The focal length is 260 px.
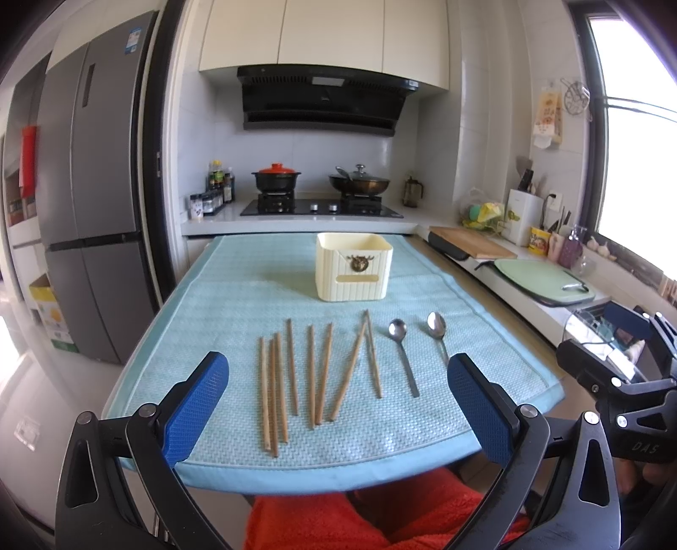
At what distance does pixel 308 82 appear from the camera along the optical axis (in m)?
1.046

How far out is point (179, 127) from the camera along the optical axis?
781 mm

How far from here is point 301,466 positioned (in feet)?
0.822

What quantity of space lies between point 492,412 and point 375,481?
26.6 centimetres

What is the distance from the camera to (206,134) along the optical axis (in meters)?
1.128

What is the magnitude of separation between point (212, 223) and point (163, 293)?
39.1cm

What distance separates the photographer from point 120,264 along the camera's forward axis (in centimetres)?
88.3

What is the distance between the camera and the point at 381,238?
2.078 feet

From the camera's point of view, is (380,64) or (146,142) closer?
(146,142)

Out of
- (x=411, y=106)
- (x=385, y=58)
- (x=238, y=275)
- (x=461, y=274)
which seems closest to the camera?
(x=238, y=275)

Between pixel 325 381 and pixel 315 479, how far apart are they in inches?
6.13

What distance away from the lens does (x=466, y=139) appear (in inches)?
41.21

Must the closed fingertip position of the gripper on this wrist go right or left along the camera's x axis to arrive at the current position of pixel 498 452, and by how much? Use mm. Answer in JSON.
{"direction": "right", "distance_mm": 54}

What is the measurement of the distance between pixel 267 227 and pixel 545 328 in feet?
3.267

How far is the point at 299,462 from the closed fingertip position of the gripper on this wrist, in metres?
0.224

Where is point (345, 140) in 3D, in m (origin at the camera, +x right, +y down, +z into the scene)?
(0.057, -0.848, 1.425)

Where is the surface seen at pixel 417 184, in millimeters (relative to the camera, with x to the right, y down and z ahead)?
(495, -581, 1456)

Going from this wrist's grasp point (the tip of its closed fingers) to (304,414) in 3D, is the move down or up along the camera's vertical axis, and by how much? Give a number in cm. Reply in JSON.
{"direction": "down", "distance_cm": 14.6}

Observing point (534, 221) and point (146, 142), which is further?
point (534, 221)

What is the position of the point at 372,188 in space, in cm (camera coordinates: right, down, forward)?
(17.7, -44.9, 121.3)

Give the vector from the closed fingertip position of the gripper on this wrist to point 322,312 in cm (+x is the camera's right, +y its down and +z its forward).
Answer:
(-2.9, 3.5, 42.1)

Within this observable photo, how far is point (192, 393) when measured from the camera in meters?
0.077

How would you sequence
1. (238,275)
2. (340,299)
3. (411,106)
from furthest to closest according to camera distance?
(411,106) → (238,275) → (340,299)

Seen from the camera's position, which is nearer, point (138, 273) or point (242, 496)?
point (242, 496)

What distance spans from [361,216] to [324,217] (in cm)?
17.6

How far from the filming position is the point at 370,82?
1.013 meters

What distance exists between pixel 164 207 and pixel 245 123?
0.716m
